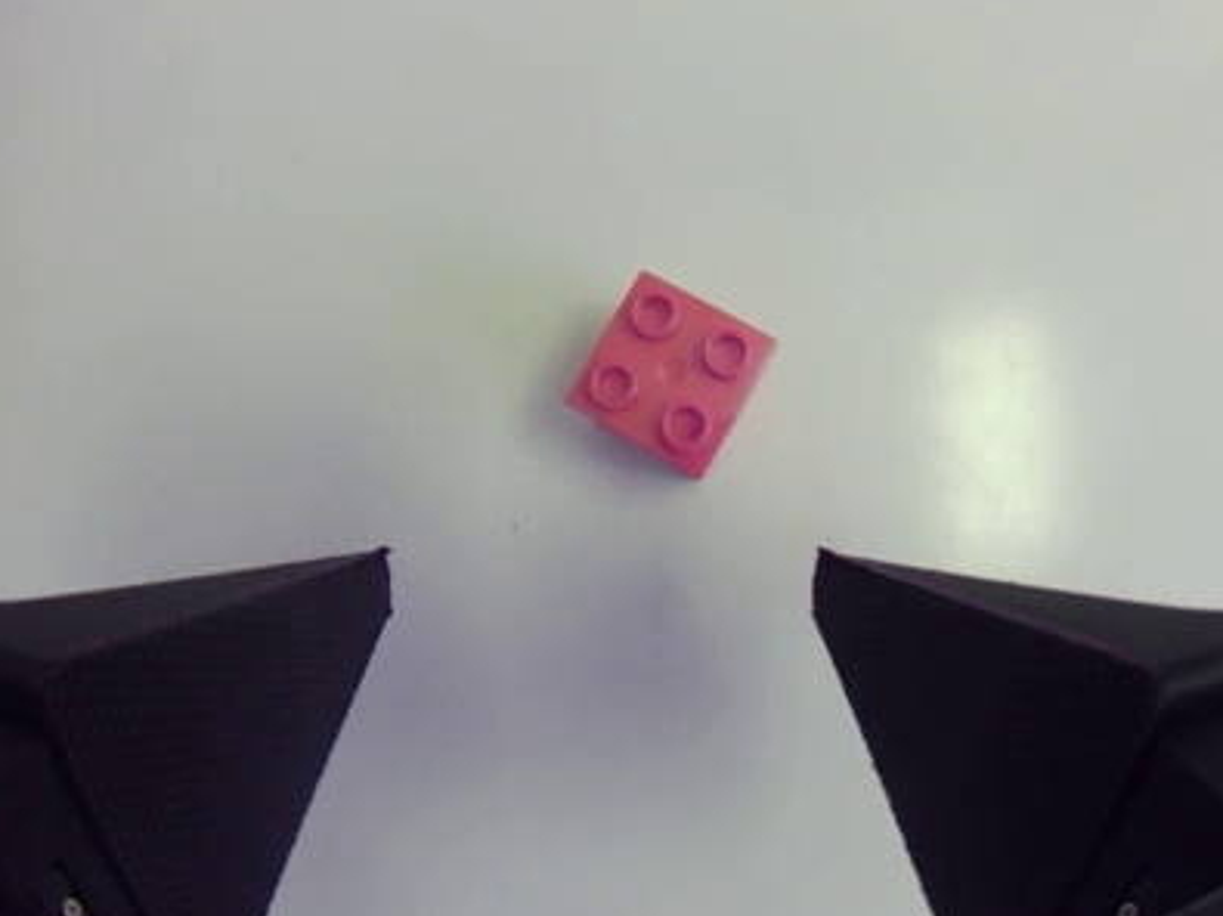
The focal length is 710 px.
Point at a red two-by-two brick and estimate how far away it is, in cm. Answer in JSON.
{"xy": [670, 375], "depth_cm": 13.7}
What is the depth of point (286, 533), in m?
0.19
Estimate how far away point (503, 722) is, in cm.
17.1
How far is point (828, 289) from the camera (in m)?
0.17
